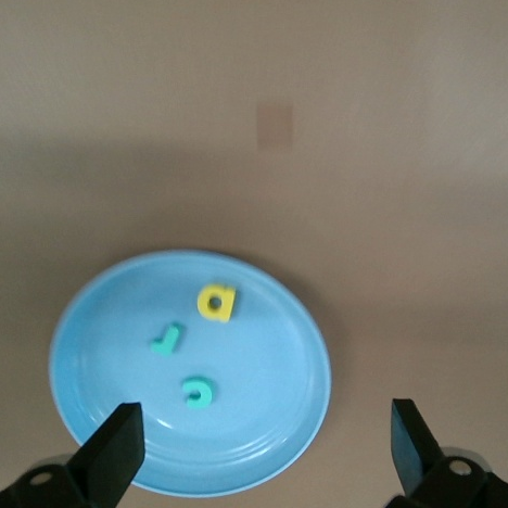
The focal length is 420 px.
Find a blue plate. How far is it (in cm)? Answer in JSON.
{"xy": [283, 399], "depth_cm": 32.5}
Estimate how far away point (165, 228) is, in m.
0.295
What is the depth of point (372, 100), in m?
0.275
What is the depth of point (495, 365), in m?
0.333
